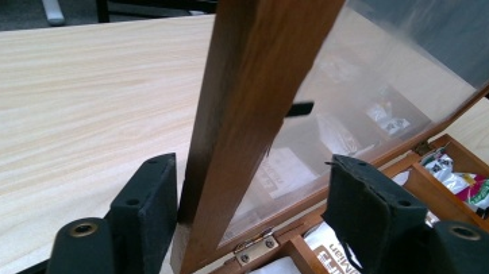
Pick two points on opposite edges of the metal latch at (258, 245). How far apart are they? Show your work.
Actual size ≈ 2.3 cm
Edges: (236, 258), (273, 237)
Size in pixels = √((273 − 236)² + (258 − 237)²) = 43 px
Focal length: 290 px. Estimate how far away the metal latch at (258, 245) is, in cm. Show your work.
Depth = focal length × actual size ÷ size in pixels = 290 × 2.3 ÷ 43 = 15.5 cm
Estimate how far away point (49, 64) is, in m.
0.277
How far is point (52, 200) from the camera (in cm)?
19.4
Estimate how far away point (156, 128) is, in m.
0.254
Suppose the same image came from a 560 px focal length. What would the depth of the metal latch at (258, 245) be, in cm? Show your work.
Depth = focal length × actual size ÷ size in pixels = 560 × 2.3 ÷ 43 = 30.0 cm
